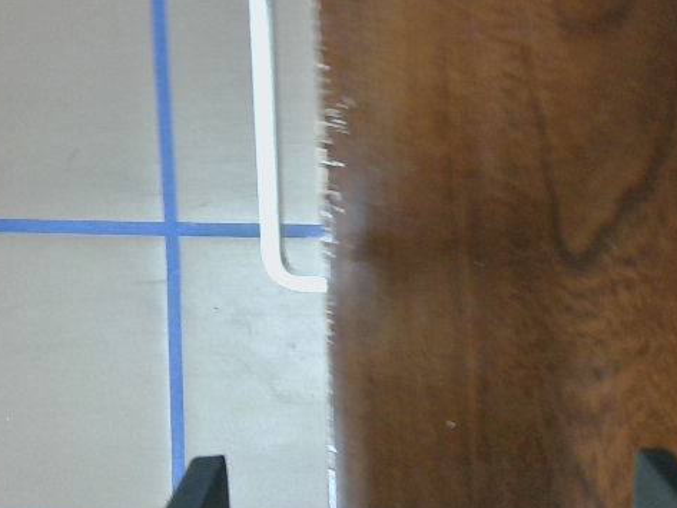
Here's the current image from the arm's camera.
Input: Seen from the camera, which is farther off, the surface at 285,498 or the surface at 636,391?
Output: The surface at 285,498, it's more distant.
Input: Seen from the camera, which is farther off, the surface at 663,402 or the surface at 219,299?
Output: The surface at 219,299, it's more distant.
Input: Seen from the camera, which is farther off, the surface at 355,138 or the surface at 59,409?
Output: The surface at 59,409, it's more distant.
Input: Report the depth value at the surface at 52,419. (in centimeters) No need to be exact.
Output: 52 cm, roughly.
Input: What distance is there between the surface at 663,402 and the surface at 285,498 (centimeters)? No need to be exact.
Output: I'd say 33 cm.
